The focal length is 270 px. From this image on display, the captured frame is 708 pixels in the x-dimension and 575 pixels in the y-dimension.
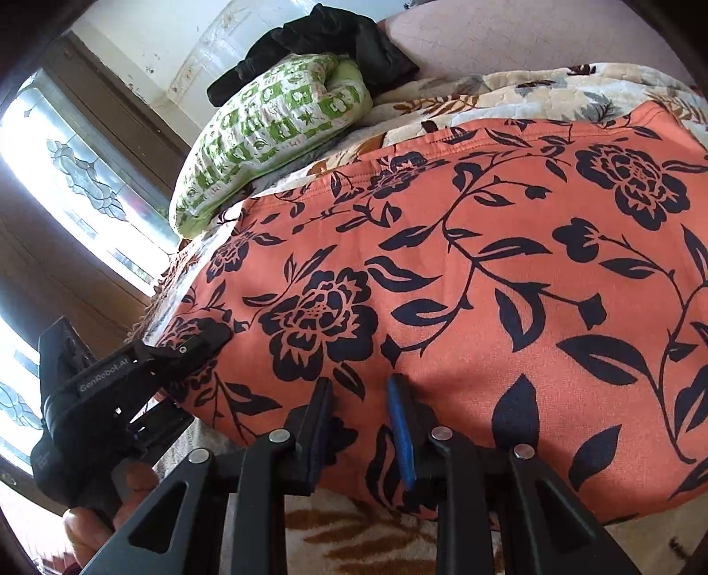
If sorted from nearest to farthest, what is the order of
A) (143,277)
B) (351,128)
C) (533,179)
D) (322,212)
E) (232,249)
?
(533,179), (322,212), (232,249), (351,128), (143,277)

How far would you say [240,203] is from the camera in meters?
0.415

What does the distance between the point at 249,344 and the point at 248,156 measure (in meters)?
0.377

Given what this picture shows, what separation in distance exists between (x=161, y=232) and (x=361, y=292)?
1.054 m

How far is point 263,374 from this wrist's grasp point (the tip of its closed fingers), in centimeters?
5.3

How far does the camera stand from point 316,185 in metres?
0.249

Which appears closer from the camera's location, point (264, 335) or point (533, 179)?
point (533, 179)

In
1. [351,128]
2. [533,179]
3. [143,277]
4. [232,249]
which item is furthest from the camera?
[143,277]

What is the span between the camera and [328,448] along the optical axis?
0.348ft

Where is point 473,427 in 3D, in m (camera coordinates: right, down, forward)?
(0.042, 0.042, 0.087)

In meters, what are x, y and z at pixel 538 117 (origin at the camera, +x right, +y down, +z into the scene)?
(0.176, -0.191, 0.170)

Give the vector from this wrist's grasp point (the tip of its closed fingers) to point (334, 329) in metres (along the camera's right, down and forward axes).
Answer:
(-0.014, -0.027, 0.008)

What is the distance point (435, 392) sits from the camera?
0.101 metres

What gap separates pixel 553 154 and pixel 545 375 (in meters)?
0.131

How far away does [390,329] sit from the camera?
123mm

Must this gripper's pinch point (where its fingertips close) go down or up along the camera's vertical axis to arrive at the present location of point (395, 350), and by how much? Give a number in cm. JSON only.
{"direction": "up", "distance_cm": 2.0}

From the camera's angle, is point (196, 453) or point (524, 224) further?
point (524, 224)

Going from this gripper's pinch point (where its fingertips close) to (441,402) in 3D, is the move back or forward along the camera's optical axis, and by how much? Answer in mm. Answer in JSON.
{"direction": "back", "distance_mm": 31}

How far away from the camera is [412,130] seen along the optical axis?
0.253 metres

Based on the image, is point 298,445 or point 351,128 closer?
point 298,445

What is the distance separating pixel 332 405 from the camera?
11.0 centimetres

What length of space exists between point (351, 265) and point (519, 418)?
11.6 centimetres

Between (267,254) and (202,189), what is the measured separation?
368 mm

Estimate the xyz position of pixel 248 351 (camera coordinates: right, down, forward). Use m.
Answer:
(-0.066, 0.024, 0.151)

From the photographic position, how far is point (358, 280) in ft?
0.479

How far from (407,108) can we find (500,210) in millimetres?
344

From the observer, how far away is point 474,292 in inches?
4.15
